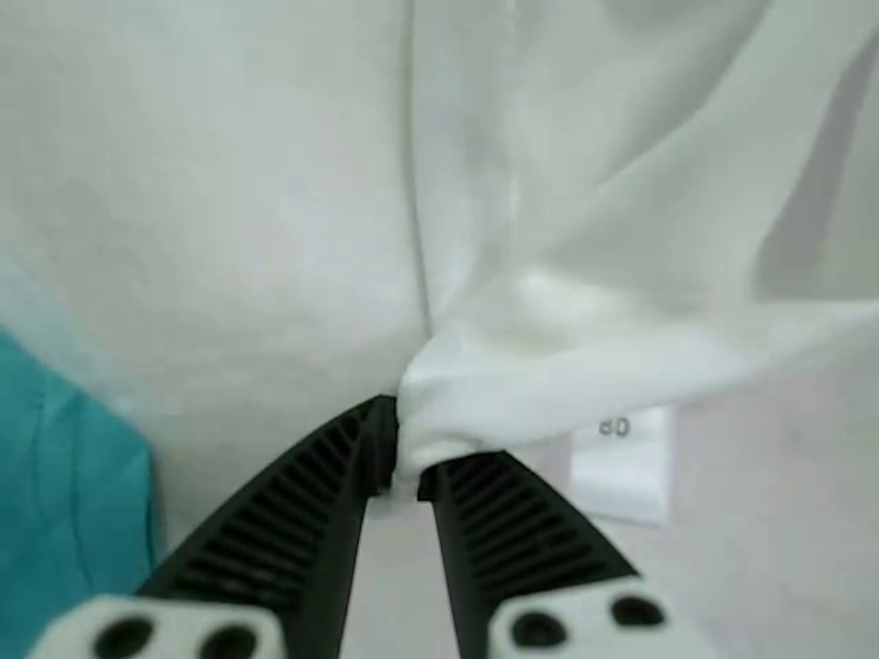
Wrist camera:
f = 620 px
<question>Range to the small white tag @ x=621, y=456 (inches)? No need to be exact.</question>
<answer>~5 in</answer>
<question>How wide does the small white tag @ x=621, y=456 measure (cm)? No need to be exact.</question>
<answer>~2 cm</answer>
